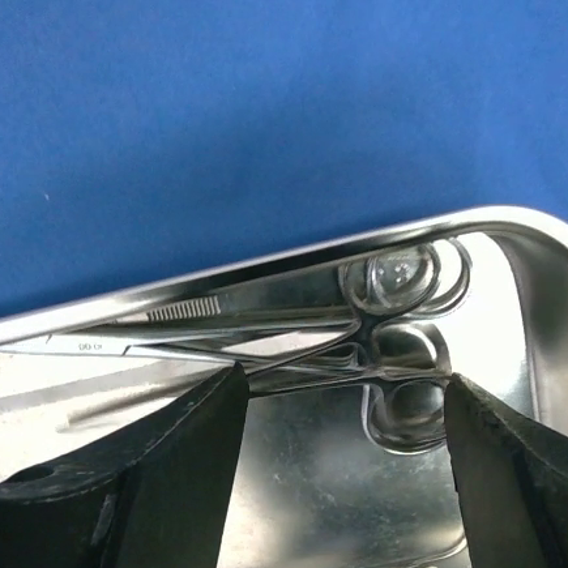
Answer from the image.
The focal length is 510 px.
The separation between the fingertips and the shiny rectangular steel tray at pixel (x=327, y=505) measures 5.0 centimetres.
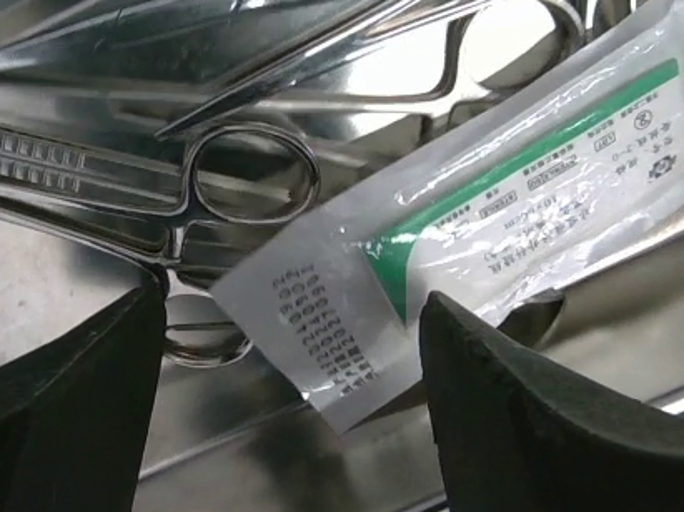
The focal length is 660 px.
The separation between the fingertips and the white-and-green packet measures 5.3 centimetres.
